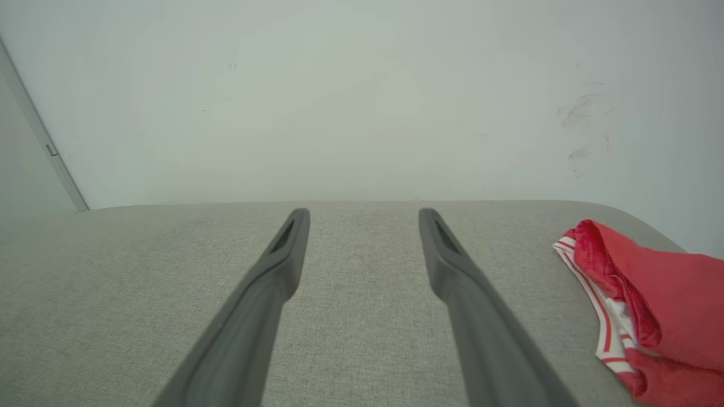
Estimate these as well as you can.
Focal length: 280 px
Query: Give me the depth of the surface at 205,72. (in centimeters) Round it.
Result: 64 centimeters
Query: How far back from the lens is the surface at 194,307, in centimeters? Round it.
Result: 28 centimeters
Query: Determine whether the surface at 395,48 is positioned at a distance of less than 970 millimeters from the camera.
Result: yes
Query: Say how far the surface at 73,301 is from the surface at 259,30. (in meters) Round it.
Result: 0.56 meters
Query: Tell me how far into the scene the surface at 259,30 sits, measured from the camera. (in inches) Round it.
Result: 23 inches
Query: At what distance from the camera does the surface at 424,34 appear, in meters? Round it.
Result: 0.53 meters
